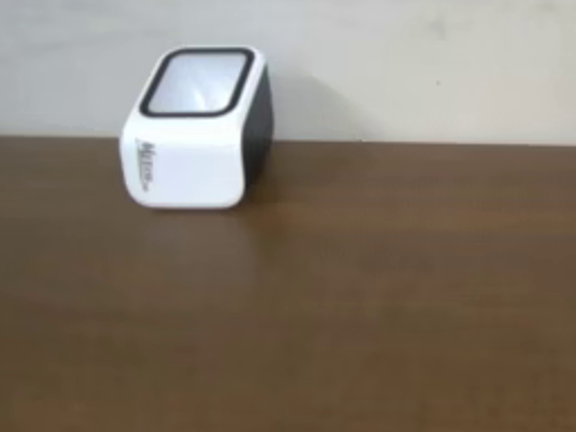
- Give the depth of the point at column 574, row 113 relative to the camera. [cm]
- Roughly 57.8 cm.
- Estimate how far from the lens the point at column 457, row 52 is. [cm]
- Roughly 58.8 cm.
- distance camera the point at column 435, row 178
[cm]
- Roughly 56.4 cm.
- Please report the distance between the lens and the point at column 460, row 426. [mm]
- Roughly 331 mm.
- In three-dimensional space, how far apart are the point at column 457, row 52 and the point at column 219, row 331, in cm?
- Roughly 31.1 cm.
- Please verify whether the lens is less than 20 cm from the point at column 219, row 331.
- No.
